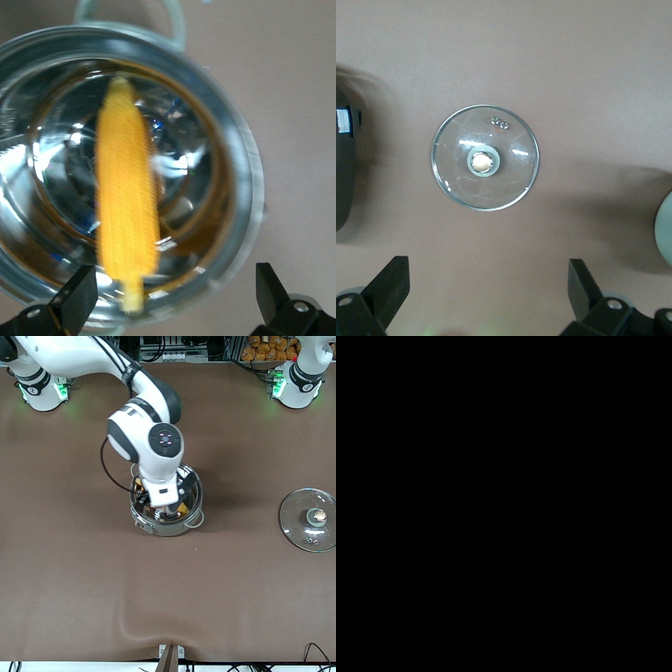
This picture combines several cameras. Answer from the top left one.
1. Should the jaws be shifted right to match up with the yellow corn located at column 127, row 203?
Nope
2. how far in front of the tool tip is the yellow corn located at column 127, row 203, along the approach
Around 0.073 m to go.
